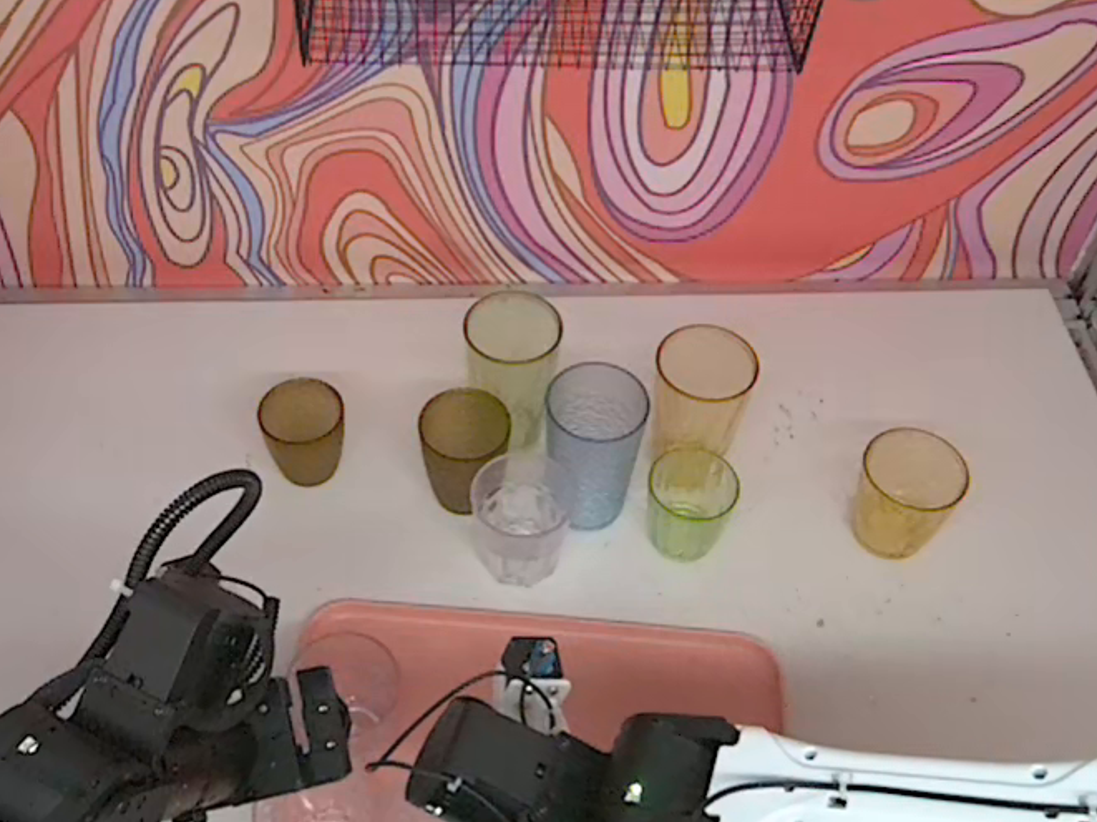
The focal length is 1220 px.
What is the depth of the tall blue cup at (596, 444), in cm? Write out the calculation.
Endpoints: (596, 357), (596, 530)
True span ≈ 15.0 cm
Apparent span = 530 − 357 = 173 px
Distance = focal length × true span ÷ apparent span = 1220 × 15.0 ÷ 173 = 105.8 cm
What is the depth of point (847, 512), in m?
1.069
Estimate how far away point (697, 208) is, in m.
1.203
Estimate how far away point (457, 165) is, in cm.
116.7
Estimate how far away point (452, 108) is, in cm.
111.7
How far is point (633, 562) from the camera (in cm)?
104.2
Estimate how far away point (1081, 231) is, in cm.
122.3
